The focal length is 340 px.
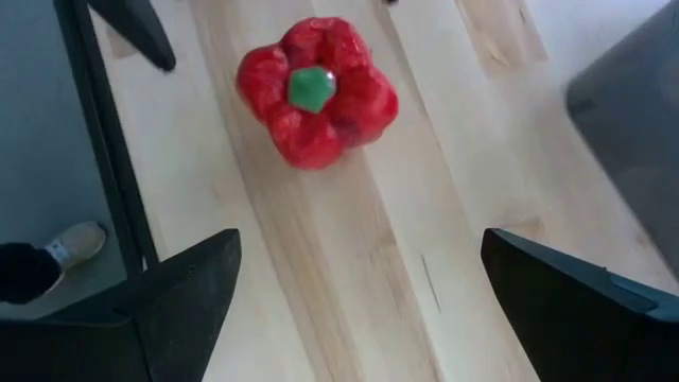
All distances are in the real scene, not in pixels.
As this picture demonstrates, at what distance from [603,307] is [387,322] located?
15.4cm

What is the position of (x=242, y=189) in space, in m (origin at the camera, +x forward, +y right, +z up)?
(0.215, -0.060, 0.001)

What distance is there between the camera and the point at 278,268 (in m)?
0.210

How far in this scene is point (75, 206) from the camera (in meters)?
1.019

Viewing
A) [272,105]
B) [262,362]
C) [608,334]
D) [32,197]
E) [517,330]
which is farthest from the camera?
[32,197]

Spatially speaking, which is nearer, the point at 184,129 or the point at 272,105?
the point at 272,105

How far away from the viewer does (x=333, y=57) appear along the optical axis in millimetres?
155

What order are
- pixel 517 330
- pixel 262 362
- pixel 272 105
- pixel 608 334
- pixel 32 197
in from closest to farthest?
pixel 608 334, pixel 517 330, pixel 272 105, pixel 262 362, pixel 32 197

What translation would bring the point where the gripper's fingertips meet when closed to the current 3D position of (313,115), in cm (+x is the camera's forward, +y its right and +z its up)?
(4.6, -2.2, 5.2)

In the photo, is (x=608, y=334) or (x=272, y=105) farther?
(x=272, y=105)

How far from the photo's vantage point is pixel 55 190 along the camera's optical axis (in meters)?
1.025

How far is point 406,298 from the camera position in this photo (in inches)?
8.19

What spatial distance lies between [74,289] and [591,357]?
1277 mm

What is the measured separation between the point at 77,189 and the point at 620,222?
125.7cm

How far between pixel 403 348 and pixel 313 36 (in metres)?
0.179

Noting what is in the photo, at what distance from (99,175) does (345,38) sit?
17.6 centimetres

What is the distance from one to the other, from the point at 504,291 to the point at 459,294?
120 millimetres

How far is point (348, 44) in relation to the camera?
6.07 inches

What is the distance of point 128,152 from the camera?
0.219 metres

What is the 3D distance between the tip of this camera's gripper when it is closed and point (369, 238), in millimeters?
103

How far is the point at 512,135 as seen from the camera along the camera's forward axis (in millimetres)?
218

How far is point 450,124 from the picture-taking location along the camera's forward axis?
219 mm

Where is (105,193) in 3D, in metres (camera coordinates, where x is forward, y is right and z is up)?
(0.214, -0.146, -0.002)

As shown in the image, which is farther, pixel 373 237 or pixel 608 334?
pixel 373 237

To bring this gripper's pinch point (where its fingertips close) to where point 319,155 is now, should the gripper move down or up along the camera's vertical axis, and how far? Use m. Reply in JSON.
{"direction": "up", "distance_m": 0.034}

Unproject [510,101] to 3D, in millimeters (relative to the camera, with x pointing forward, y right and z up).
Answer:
(220, 110, 57)

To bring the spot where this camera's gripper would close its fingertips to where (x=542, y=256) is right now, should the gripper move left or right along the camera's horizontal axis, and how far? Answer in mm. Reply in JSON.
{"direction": "right", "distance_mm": 39}
